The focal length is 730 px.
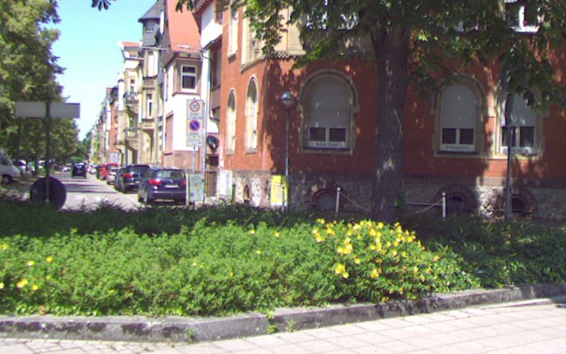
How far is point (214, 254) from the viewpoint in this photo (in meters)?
7.00

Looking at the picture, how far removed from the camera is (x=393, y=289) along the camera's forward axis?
7032 millimetres

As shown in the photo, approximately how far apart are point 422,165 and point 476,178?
1844 mm

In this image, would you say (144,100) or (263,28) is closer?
(263,28)

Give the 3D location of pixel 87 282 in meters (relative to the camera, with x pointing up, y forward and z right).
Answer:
(-0.80, 5.87, -1.55)

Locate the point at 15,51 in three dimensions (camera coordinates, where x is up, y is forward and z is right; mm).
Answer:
(6182, 38181, -13731)

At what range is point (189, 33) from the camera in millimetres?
51405

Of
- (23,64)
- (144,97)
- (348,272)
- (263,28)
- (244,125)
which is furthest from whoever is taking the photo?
(144,97)

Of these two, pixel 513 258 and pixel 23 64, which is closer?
pixel 513 258

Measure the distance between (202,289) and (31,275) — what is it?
140cm

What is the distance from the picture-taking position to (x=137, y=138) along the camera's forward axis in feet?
249

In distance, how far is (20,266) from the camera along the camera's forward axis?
19.8 ft

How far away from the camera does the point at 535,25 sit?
33.0 ft

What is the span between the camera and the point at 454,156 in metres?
24.7

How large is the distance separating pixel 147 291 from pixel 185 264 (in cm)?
46

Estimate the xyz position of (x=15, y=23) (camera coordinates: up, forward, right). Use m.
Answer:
(7.36, 37.16, -13.35)

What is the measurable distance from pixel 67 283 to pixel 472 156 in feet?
67.1

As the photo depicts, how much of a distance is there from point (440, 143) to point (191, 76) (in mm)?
35032

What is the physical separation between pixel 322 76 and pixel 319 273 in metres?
18.9

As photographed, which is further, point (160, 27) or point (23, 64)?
point (160, 27)

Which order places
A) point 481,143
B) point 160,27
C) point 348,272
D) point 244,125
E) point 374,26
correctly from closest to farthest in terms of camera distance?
point 348,272 < point 374,26 < point 481,143 < point 244,125 < point 160,27

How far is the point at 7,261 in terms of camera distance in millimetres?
5943

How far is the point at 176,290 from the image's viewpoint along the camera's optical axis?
5939 millimetres
